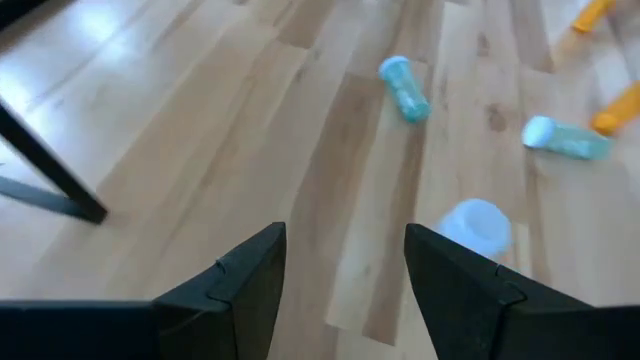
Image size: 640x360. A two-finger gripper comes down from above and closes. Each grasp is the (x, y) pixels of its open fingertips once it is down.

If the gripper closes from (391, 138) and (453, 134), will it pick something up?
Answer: No

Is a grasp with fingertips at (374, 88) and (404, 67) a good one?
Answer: Yes

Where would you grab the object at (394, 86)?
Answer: [[378, 104], [436, 100]]

